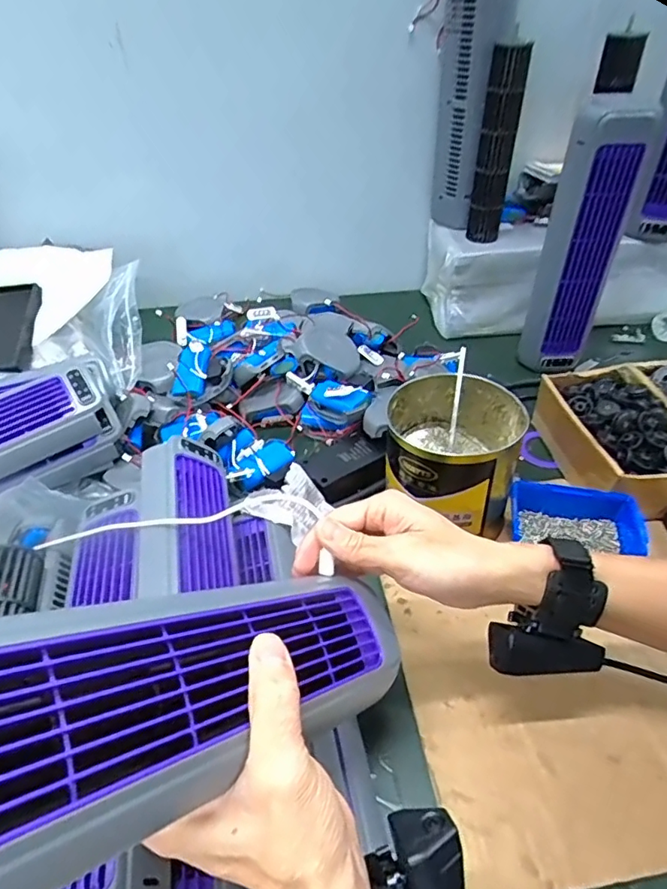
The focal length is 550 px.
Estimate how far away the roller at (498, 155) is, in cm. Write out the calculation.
Endpoints: (514, 43), (479, 243)
Real size ≈ 27.0 cm
Size in the image = √((514 − 479)² + (243 − 43)²) = 203 px
Distance from the camera = focal length × real size / size in the image = 550 × 27.0 / 203 = 73.2 cm
